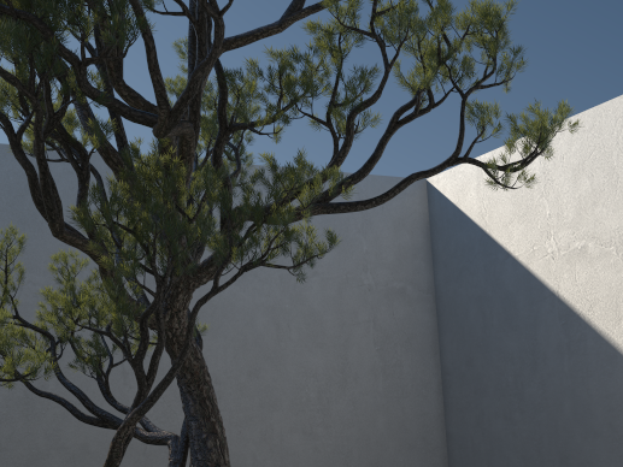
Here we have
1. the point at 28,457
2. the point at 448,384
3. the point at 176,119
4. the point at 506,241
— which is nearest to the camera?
the point at 176,119

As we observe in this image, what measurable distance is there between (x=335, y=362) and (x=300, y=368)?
278 mm

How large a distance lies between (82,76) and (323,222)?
15.1 feet

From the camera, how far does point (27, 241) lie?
21.3 ft

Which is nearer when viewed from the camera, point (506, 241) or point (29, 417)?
point (29, 417)

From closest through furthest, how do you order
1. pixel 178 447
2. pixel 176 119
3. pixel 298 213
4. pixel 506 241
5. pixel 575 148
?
pixel 176 119 → pixel 298 213 → pixel 178 447 → pixel 575 148 → pixel 506 241

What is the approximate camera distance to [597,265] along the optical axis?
6.40 metres

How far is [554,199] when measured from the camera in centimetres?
676

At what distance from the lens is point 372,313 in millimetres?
7549

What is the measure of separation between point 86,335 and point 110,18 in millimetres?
3924

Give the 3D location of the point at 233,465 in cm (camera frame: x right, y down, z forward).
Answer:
(-51, 149, 680)

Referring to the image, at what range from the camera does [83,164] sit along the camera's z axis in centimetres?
350

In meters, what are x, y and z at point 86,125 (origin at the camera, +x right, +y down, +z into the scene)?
(-0.74, -0.35, 3.67)

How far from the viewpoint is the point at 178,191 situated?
11.6 ft

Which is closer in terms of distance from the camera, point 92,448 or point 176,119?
point 176,119

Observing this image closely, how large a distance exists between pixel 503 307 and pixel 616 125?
148 centimetres

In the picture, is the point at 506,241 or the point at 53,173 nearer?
the point at 53,173

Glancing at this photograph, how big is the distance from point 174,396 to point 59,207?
143 inches

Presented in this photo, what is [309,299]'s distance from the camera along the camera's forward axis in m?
7.32

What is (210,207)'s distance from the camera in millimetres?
4056

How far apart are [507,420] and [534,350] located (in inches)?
21.5

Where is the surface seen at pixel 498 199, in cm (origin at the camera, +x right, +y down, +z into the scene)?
(126, -23, 726)

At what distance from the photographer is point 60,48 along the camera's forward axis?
289 centimetres
